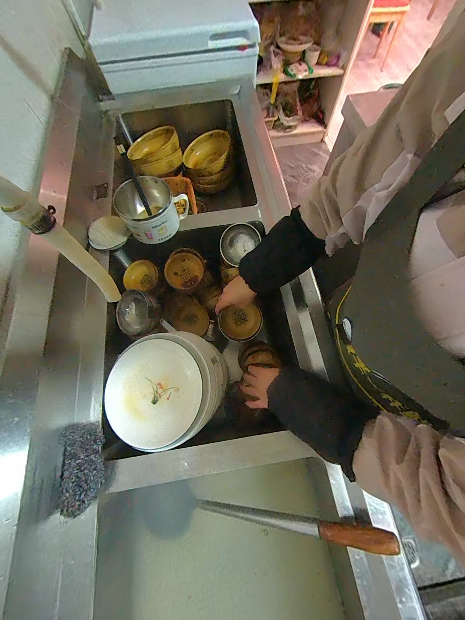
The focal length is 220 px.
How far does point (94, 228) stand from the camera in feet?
1.859

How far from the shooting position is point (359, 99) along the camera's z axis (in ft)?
2.622

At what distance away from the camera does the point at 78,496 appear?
0.356 meters

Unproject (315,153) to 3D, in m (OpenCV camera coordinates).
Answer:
(0.683, -1.292, 1.783)

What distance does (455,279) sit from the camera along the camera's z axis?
6.40 inches

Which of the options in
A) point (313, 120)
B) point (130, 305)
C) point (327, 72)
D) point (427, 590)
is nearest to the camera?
point (130, 305)

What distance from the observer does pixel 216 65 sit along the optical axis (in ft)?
2.496

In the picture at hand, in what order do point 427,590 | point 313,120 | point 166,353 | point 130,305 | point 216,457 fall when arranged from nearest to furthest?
point 216,457
point 166,353
point 130,305
point 427,590
point 313,120

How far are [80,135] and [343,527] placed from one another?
48.14 inches

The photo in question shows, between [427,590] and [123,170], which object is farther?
[427,590]

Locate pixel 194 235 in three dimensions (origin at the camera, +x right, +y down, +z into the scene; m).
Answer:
(-0.105, -0.208, 0.601)

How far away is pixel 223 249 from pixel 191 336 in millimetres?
254

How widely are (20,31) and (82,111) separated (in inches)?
9.83

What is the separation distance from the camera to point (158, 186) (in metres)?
0.549

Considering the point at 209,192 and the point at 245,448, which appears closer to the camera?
the point at 245,448

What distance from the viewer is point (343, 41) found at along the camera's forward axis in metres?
1.410

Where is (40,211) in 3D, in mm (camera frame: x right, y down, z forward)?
(-148, -76, 167)

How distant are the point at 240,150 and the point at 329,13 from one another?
1.404 m

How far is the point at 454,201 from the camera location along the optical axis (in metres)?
0.166

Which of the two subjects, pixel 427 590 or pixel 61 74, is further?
pixel 427 590

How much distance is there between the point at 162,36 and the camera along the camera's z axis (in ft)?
2.185

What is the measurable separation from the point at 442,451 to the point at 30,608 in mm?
667

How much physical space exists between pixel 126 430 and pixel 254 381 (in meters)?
0.276
